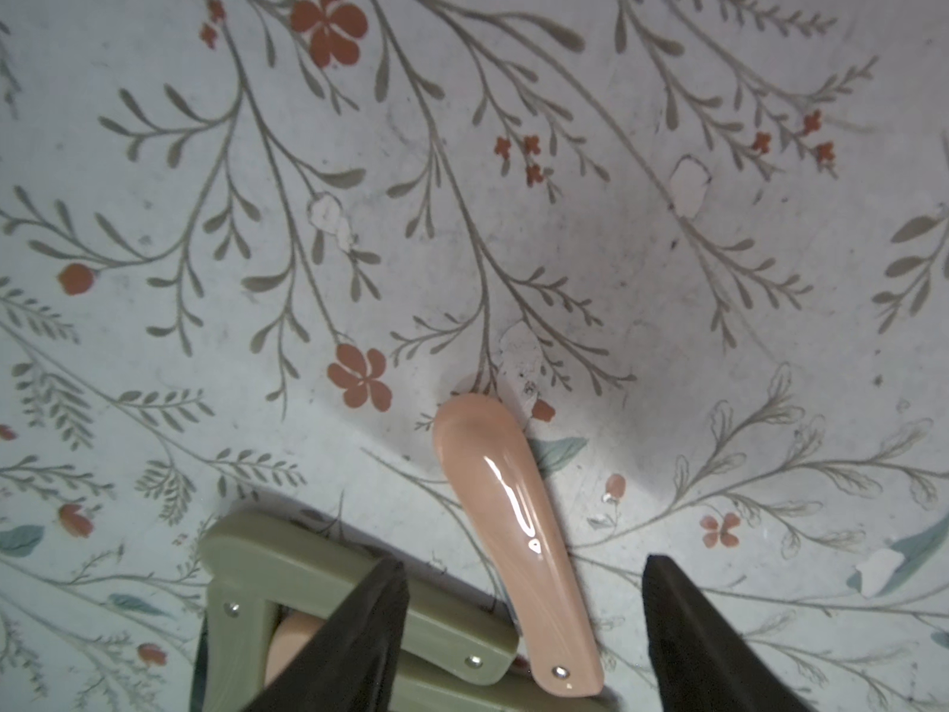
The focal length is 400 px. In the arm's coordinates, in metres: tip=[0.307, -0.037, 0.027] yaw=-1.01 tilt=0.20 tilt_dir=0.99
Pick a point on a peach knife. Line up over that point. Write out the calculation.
Peach knife: pixel (484, 453)
Where the gripper would land: (538, 540)
Offset right in the image ≈ -0.013 m
Offset up in the image ≈ 0.026 m
Image right, in the arm's axes = (cos(yaw), sin(yaw)) = (cos(-1.01), sin(-1.01)) = (0.532, -0.847)
Image up, in the arm's axes = (-sin(yaw), cos(yaw)) = (0.847, 0.532)
Move = offset right × image right + offset up × image up = -0.013 × (0.532, -0.847) + 0.026 × (0.847, 0.532) = (0.015, 0.025) m
Target = tip + move = (0.307, -0.037) + (0.015, 0.025) = (0.322, -0.012) m
Length of the move = √(0.015² + 0.025²) = 0.029 m
Lined up before the move (within 0.02 m)? 0.029 ≥ 0.02, so no
